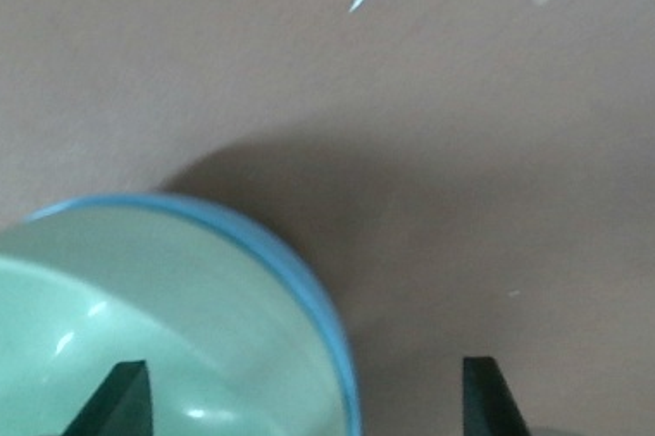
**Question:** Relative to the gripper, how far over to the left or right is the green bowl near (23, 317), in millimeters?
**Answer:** left by 92

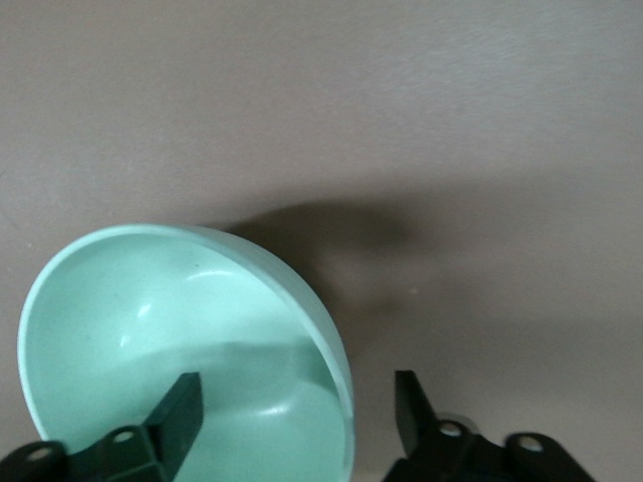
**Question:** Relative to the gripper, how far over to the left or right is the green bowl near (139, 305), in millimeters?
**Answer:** left by 76

